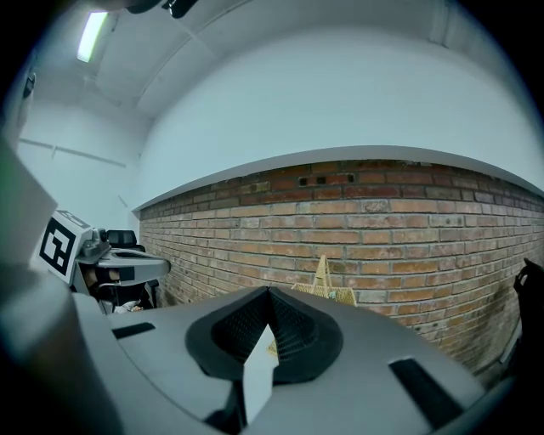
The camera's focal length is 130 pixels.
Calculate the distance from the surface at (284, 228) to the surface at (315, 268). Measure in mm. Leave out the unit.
211
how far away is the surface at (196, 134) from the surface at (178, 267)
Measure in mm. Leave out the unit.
980
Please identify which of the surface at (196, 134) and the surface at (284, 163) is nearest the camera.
surface at (284, 163)
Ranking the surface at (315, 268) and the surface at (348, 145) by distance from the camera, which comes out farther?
surface at (315, 268)
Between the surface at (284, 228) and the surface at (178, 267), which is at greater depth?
surface at (178, 267)
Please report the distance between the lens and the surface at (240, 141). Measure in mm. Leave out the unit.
502
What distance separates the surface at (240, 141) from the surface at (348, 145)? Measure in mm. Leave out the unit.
427
